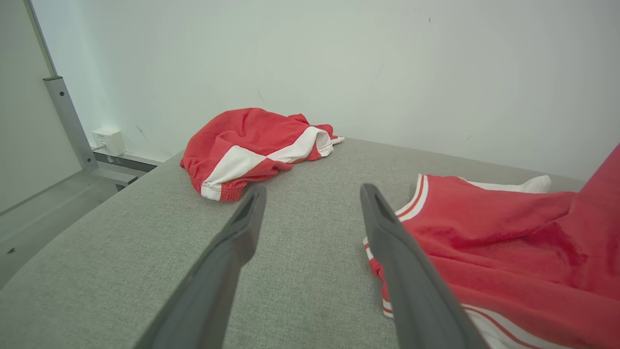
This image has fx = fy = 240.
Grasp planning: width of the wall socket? 3.7 inches
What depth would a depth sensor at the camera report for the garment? 8.9 inches
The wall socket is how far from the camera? 31.8 inches
